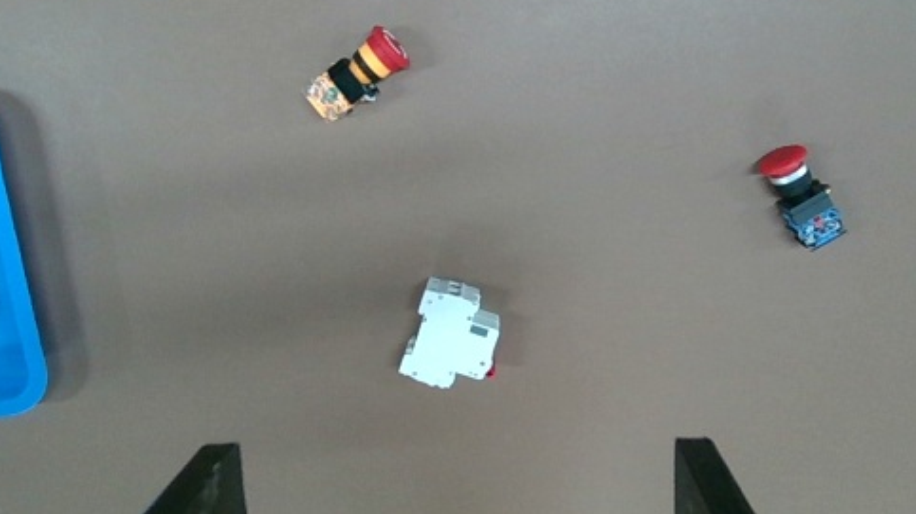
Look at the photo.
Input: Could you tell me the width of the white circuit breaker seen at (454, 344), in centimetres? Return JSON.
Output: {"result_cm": 5.9}
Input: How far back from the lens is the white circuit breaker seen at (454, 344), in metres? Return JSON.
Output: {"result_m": 0.574}
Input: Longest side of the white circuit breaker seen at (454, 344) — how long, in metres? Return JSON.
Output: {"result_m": 0.083}
